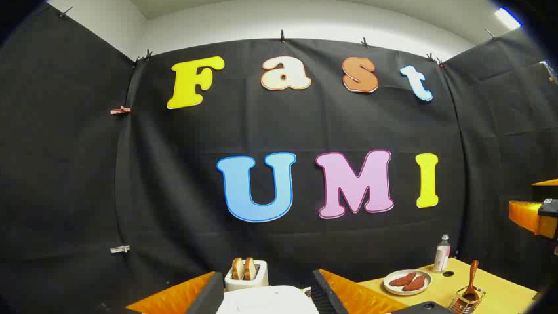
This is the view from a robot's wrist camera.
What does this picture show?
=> A wide-angle view from a robot's gripper shows a black cloth backdrop with colorful letters spelling "Fast UMI" above a toaster and a yellowish table with a few items on it.
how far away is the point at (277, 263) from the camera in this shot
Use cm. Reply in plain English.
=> I'd estimate 77.9 centimetres.
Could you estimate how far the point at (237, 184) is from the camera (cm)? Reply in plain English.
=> It's roughly 84.3 centimetres from the lens.
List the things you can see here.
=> Colorful letters, a black cloth, clips, a white toaster with bread, a plate with reddish-brown food, a bottle, a utensil with a brown handle, a yellowish table and orange gripper fingers.
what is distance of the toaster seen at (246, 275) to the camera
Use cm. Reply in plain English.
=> I'd estimate 56.1 centimetres.
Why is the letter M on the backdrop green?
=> It isn't green; it's pinkish purple.
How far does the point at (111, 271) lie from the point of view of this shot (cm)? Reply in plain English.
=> It's roughly 56.1 centimetres from the lens.
